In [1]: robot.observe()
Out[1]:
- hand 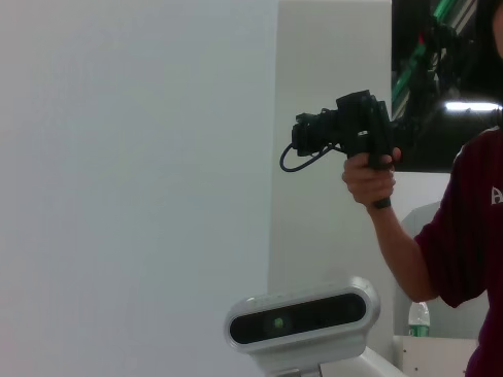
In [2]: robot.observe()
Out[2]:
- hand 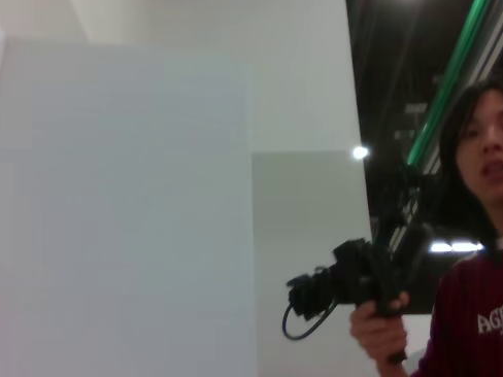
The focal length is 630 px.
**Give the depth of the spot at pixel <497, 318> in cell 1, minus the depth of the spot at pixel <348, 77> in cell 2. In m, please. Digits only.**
-1.205

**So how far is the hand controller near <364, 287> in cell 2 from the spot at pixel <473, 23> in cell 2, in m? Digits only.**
3.300

